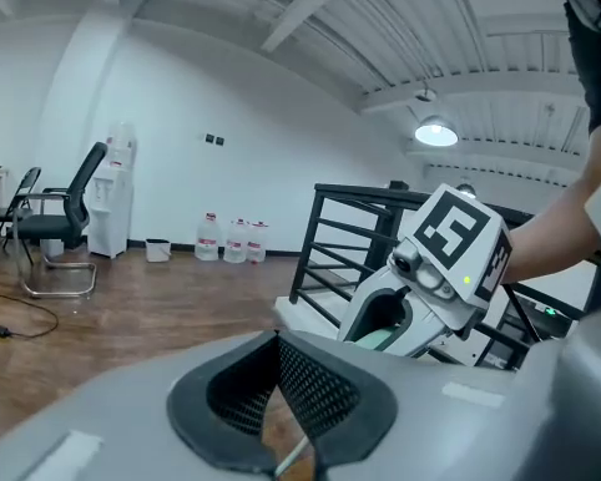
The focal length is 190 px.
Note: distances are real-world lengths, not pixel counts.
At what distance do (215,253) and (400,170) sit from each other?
13.558 ft

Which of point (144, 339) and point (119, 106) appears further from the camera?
point (119, 106)

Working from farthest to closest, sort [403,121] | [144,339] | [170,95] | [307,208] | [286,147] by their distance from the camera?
1. [403,121]
2. [307,208]
3. [286,147]
4. [170,95]
5. [144,339]

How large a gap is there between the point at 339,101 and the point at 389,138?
148.4cm

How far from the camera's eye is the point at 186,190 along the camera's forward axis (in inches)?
67.89

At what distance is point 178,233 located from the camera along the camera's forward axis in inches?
70.85

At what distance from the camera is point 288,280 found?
1.891 metres

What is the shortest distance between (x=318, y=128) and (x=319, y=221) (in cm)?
194.2

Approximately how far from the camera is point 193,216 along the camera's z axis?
1.850 m

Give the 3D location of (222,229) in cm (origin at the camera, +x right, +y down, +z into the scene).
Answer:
(-91.0, -12.9, 208.1)

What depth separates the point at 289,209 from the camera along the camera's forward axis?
252.1 cm

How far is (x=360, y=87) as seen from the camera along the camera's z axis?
8.409ft

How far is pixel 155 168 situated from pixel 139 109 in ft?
2.080

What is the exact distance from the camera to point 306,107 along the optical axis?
2252mm

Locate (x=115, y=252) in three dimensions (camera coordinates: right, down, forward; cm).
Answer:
(-164.6, 10.0, 121.4)

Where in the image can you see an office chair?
(59,227)

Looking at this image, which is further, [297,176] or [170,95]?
[297,176]

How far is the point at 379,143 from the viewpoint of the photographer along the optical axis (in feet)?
10.751
